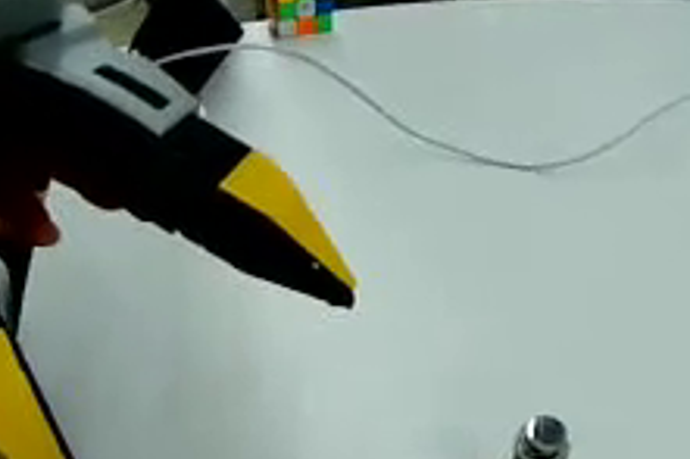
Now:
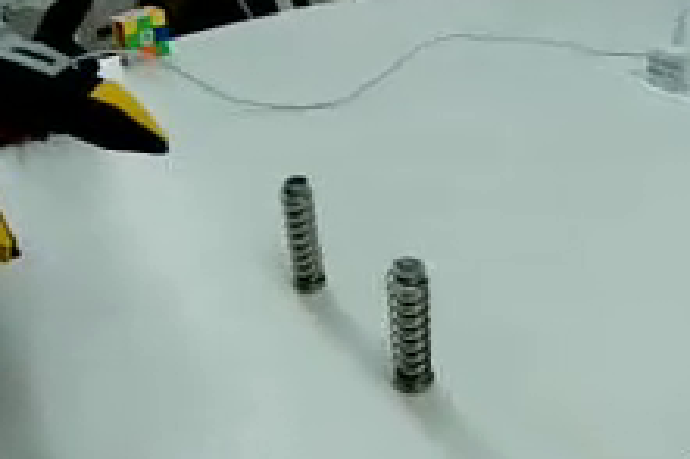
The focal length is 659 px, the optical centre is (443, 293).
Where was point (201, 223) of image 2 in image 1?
[360, 366]
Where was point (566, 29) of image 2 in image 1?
out of view
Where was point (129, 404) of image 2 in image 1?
out of view
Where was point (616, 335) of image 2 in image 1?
out of view
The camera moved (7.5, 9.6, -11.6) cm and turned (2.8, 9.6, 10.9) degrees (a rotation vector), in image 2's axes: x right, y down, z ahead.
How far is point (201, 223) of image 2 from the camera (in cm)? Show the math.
Match in image 1: (360, 366)
Lens distortion: too large to triangulate
Estimated depth: about 37.8 cm
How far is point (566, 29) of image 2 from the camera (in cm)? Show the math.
Match in image 1: out of view, so can't triangulate
Estimated depth: about 73.5 cm
